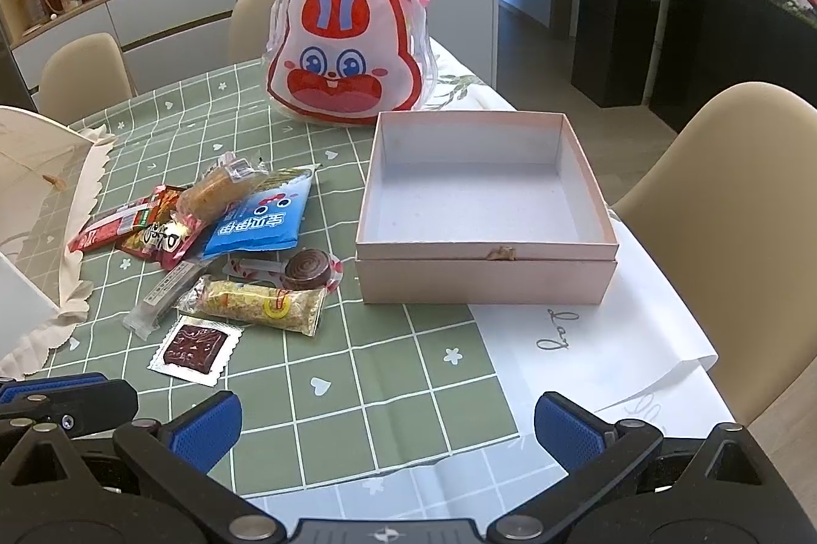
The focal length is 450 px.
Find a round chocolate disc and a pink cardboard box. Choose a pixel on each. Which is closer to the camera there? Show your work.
Round chocolate disc: pixel (308, 270), depth: about 38.8 cm
Pink cardboard box: pixel (483, 207), depth: about 44.1 cm
Comparison: 38.8 < 44.1
Closer to the camera: round chocolate disc
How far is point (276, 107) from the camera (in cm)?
61.8
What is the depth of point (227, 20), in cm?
120.4
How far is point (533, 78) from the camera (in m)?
2.320
